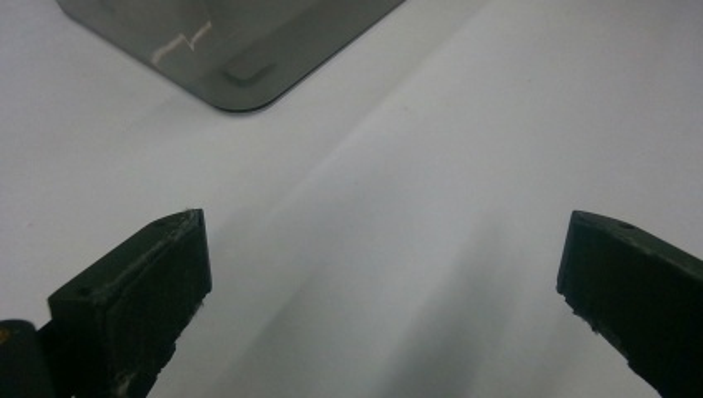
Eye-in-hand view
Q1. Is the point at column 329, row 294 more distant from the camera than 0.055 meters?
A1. Yep.

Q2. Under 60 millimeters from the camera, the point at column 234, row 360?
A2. Nope.

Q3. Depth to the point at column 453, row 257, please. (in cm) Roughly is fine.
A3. 14 centimeters.

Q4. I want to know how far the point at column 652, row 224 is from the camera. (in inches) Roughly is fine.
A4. 6 inches.

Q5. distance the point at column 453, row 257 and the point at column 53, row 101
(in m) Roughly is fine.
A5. 0.20 meters.

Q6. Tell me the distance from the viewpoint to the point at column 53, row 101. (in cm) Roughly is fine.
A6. 17 centimeters.

